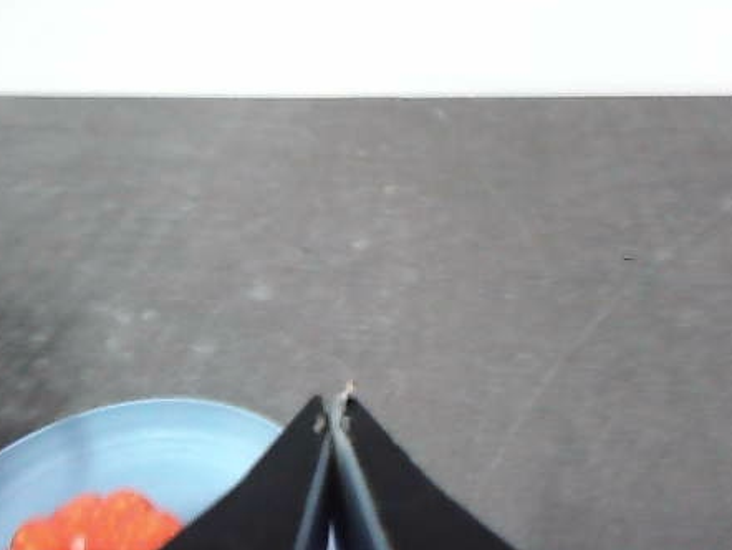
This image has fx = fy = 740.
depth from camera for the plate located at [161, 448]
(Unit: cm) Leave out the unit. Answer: 38
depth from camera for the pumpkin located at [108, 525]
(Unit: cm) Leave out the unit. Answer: 29
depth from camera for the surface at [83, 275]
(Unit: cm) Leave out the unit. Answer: 52
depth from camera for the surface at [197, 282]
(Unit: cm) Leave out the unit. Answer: 51
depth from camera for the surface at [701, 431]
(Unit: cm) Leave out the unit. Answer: 40
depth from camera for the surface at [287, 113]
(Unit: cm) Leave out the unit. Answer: 74
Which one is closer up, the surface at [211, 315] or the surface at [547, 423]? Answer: surface at [547, 423]
